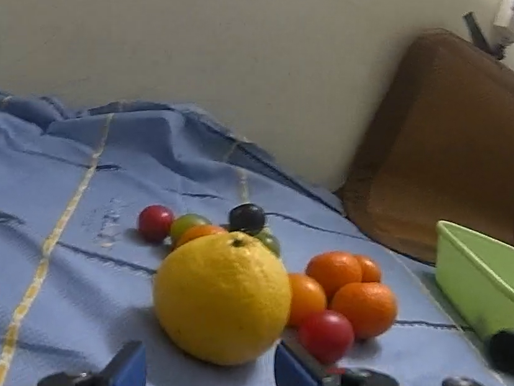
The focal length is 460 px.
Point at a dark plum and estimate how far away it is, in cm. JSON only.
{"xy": [247, 218], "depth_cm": 37.1}
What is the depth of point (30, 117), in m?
0.454
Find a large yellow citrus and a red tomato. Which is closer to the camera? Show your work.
Large yellow citrus: pixel (222, 299), depth ≈ 20.0 cm
Red tomato: pixel (326, 336), depth ≈ 23.9 cm
Comparison: 20.0 < 23.9
Closer: large yellow citrus
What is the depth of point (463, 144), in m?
0.565
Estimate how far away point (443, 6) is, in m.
0.490
